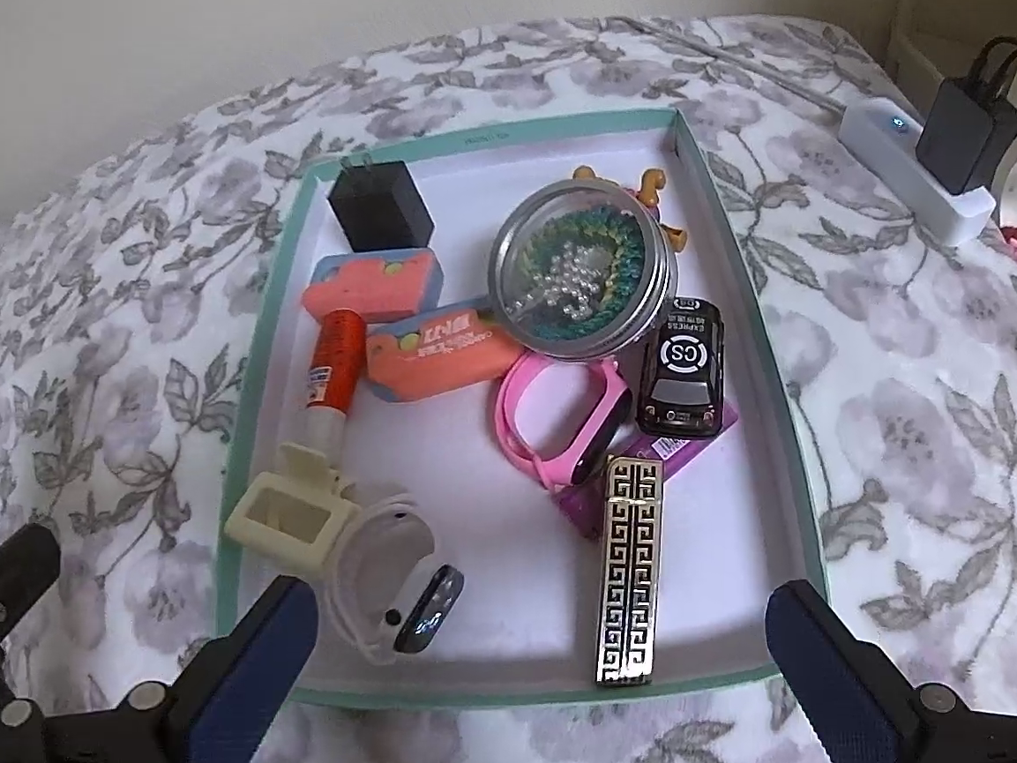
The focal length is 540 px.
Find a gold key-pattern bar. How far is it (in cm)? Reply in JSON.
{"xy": [632, 515], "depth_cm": 18.4}
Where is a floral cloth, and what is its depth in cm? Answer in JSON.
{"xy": [74, 395], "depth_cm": 28.9}
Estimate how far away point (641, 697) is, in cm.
15.5
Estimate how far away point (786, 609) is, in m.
0.09
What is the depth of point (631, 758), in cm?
17.2
